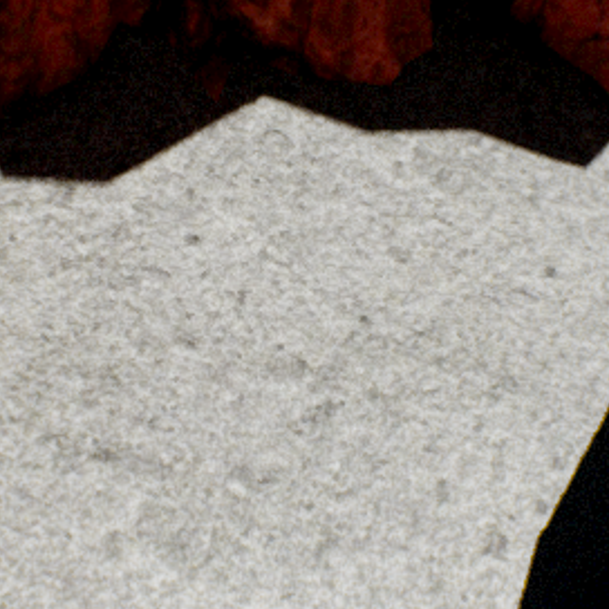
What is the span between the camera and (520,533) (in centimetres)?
835

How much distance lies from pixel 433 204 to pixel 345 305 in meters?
2.15

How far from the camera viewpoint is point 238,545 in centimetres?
718

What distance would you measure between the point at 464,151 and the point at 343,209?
2341 mm

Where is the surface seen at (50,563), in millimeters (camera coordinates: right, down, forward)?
(-2407, 2428, 6645)

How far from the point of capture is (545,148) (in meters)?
11.1

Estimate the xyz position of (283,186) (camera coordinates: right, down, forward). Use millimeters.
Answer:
(-293, -1500, 9062)

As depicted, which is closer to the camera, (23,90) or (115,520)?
(115,520)

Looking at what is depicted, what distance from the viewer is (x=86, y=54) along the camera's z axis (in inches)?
342

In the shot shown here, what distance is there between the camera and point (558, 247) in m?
10.4

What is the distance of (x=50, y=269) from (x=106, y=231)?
771 mm

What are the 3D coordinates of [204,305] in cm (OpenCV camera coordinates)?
(-116, 0, 812)

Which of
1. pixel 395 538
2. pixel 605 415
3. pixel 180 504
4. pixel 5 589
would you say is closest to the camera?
pixel 5 589

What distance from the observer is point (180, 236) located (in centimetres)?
832

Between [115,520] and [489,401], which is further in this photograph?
[489,401]

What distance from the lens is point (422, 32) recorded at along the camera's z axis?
35.4 ft

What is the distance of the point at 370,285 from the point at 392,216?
3.69 ft

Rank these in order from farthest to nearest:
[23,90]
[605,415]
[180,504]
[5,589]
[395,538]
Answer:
[605,415]
[23,90]
[395,538]
[180,504]
[5,589]

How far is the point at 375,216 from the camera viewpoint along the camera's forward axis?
940 centimetres

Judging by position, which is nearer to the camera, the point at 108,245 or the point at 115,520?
the point at 115,520

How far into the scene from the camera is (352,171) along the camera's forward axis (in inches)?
375

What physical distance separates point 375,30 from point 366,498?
21.3 feet

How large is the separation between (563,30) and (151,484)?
9.95m
